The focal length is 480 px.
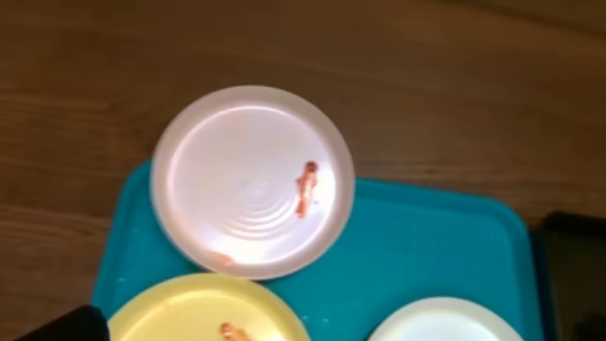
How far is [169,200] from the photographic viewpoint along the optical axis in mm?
441

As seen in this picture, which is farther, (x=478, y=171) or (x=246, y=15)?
(x=246, y=15)

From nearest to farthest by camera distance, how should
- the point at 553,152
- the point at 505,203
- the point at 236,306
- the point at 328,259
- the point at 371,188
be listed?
the point at 236,306, the point at 328,259, the point at 371,188, the point at 505,203, the point at 553,152

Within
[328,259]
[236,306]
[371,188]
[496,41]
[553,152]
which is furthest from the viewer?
[496,41]

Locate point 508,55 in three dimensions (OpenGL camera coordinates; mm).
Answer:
(278, 157, -624)

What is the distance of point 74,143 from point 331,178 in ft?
0.813

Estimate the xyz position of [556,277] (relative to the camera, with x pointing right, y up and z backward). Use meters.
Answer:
(0.272, -0.115, -0.492)

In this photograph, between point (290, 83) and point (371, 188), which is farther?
point (290, 83)

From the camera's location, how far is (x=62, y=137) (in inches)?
18.57

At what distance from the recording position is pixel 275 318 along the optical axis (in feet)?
1.387

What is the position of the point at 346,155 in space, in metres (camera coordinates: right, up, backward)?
(0.043, 0.015, -0.466)

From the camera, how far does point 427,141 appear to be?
543 mm

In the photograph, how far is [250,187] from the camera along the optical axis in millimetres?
467

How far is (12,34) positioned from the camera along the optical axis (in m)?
0.509

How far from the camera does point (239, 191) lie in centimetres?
46.4

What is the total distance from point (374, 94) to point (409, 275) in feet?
0.701

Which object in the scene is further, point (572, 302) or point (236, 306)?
point (572, 302)

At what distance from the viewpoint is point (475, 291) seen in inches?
18.59

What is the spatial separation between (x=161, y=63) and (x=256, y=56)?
0.341ft

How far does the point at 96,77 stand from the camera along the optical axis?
504 mm

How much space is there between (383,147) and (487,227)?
0.468 ft

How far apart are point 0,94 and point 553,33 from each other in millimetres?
688

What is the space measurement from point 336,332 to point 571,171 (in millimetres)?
357
